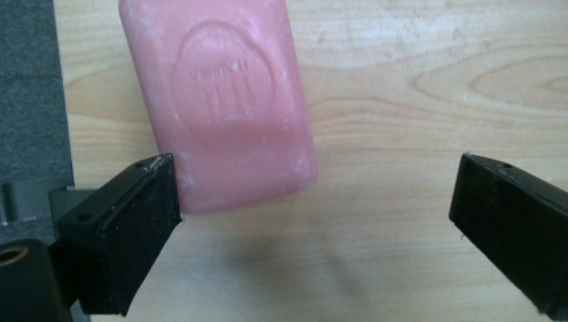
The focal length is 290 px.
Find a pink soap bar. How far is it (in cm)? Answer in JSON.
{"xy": [212, 46], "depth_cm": 8.9}
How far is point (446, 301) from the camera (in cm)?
14.5
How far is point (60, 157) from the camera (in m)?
0.751
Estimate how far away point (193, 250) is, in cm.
12.9
